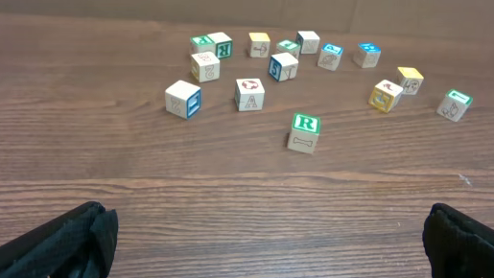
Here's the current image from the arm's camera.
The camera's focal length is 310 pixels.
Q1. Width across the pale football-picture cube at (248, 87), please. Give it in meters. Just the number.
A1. 0.04

